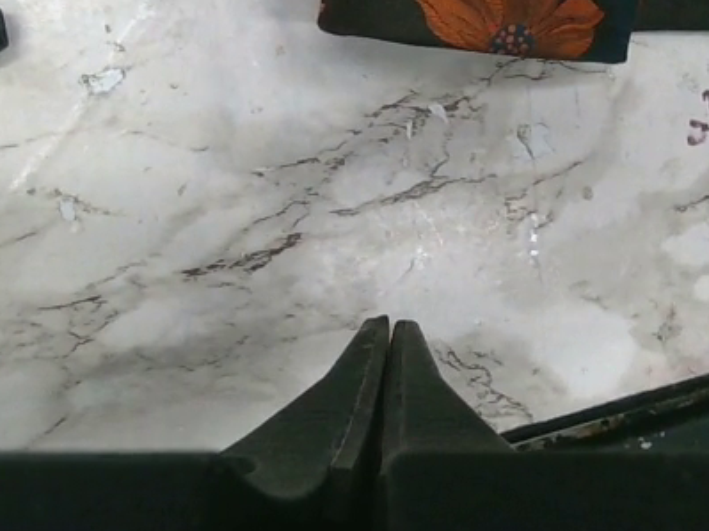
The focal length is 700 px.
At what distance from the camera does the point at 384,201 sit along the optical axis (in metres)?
0.187

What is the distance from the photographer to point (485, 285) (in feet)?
0.658

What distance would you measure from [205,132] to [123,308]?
47mm

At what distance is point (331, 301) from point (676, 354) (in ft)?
0.401

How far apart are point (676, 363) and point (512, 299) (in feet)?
0.229

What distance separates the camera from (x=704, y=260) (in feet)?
0.725

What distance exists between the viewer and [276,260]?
18.2cm

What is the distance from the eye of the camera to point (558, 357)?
0.213m

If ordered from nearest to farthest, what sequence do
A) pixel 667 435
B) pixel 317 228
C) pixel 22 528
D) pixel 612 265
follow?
1. pixel 22 528
2. pixel 317 228
3. pixel 612 265
4. pixel 667 435

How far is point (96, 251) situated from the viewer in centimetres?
17.0

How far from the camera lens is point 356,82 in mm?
178

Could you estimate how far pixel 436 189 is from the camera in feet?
0.624

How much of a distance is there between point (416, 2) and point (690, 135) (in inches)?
4.72

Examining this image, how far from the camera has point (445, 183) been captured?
19.1 cm

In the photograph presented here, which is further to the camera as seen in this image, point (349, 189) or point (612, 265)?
point (612, 265)

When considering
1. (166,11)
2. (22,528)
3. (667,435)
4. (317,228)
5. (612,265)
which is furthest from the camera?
(667,435)

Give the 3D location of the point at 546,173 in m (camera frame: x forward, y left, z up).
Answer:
(0.198, -0.056, 0.027)

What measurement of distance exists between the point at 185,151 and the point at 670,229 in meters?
0.149

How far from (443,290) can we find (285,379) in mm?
50

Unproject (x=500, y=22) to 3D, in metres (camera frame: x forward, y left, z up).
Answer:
(0.139, -0.030, 0.050)

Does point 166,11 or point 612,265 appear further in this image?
point 612,265

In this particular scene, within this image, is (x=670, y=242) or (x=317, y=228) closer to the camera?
(x=317, y=228)

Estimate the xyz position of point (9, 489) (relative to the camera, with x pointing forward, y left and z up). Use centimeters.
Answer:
(3.5, 1.6, -1.0)
